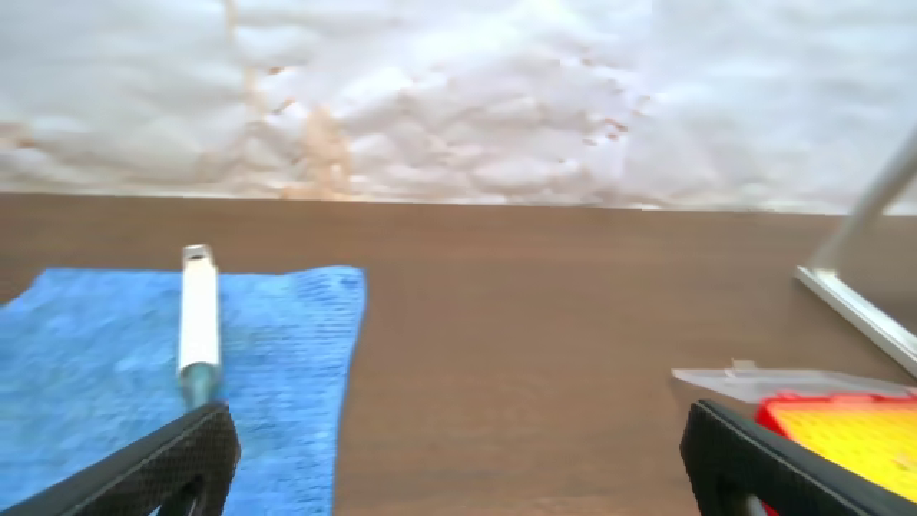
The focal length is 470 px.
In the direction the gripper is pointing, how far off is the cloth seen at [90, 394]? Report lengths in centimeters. 14.7 centimeters.
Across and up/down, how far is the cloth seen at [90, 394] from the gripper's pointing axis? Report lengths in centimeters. Left: 25.0 centimeters, down: 14.2 centimeters.
